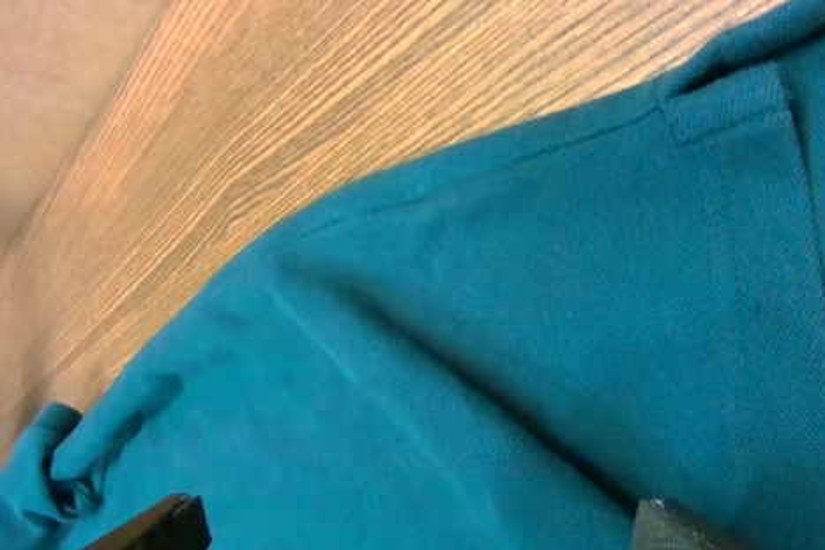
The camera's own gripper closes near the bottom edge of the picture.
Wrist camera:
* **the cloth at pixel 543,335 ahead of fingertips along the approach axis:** 0.081 m
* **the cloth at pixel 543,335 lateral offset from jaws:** 0.036 m right
